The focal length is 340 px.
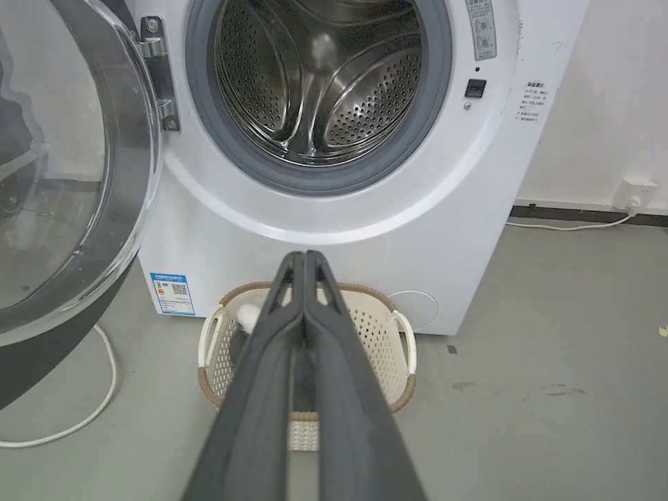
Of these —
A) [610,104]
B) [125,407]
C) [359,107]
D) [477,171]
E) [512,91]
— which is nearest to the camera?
[512,91]

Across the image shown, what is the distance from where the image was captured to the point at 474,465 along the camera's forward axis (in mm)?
531

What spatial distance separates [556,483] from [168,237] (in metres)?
0.718

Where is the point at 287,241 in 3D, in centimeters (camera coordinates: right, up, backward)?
(-7.8, 1.5, -55.9)

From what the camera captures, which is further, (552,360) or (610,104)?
(610,104)

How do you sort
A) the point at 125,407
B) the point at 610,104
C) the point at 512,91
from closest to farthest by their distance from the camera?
the point at 512,91, the point at 125,407, the point at 610,104

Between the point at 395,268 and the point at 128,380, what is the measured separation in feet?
1.690

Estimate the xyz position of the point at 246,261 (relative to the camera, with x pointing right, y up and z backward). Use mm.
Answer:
(-153, -20, -585)

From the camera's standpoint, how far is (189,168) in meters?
0.503

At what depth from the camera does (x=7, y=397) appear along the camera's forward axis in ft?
0.958

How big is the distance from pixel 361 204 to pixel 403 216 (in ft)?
0.226

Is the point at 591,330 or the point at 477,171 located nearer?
the point at 477,171

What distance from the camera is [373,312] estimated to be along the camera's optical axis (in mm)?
601

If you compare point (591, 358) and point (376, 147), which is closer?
point (376, 147)

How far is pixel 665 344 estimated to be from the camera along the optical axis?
0.748 meters

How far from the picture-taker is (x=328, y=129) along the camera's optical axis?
835 mm

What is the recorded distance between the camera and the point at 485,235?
1.790ft

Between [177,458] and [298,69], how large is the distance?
0.781 metres

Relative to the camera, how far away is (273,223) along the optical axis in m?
0.557

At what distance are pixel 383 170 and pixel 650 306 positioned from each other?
81.4 centimetres

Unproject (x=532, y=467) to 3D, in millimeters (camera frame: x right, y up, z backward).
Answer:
(304, -335, -533)

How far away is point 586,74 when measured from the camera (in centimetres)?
89.1

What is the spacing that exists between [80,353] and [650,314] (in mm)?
1257
